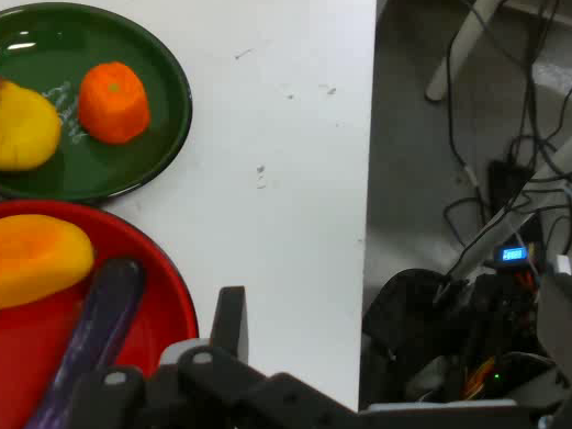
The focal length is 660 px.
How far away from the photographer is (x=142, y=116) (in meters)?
0.601

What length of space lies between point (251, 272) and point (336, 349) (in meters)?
0.098

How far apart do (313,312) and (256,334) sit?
0.180ft

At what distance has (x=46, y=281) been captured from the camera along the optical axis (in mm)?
492

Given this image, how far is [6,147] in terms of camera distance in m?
0.531

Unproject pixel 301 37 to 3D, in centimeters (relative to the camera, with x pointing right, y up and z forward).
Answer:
(1.7, 19.5, 73.4)

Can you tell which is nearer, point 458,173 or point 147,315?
point 147,315

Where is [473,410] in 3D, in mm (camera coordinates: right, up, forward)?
(32, -34, 115)

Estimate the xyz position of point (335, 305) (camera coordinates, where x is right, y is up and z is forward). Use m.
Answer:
(0.043, -0.080, 0.580)

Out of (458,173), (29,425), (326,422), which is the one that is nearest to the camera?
(326,422)

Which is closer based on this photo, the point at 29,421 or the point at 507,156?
the point at 29,421

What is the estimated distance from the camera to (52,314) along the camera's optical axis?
0.519 meters

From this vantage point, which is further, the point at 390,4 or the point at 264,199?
the point at 390,4

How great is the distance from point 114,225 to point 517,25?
1.474 metres

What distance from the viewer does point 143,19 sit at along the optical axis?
697 millimetres

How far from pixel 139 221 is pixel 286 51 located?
0.860 feet

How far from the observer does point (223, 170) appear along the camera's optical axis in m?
0.626

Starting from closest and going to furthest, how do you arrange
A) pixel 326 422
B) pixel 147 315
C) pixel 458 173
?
pixel 326 422, pixel 147 315, pixel 458 173

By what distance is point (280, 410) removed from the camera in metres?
0.110

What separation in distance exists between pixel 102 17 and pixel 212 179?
195 millimetres

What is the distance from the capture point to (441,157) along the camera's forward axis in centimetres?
145.0

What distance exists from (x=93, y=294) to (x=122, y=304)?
0.023 m

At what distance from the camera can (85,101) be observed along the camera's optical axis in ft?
1.915
